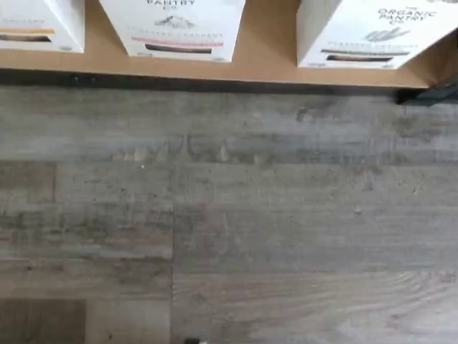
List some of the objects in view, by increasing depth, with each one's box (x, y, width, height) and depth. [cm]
1. white cracker box: [297, 0, 161, 69], 40.5 cm
2. white cracker box: [100, 0, 145, 62], 41.1 cm
3. white cracker box: [0, 0, 84, 53], 42.6 cm
4. brown wooden shelf: [0, 0, 458, 88], 51.4 cm

